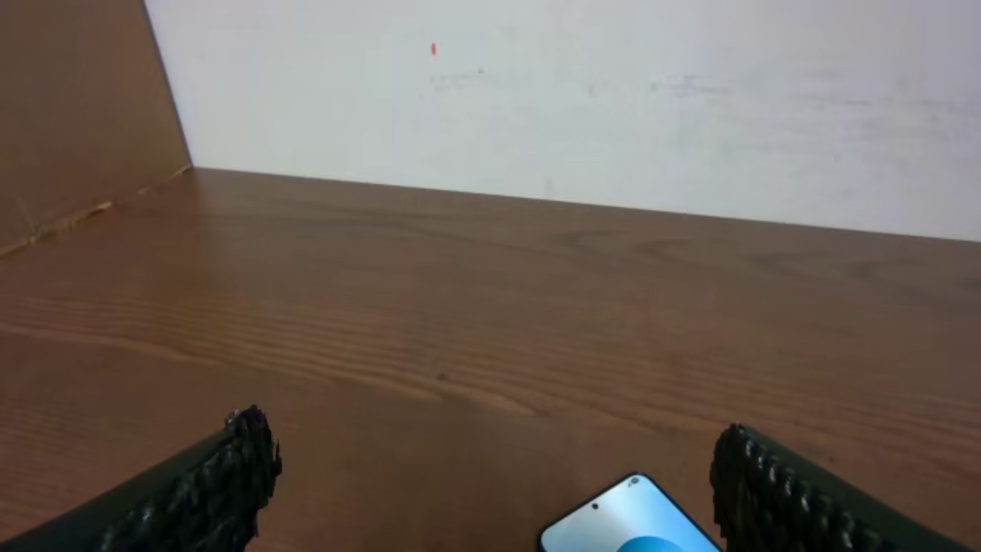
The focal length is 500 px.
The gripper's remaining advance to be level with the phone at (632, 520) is 4 in.
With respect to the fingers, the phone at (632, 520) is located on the right.
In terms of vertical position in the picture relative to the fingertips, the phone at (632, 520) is further down.
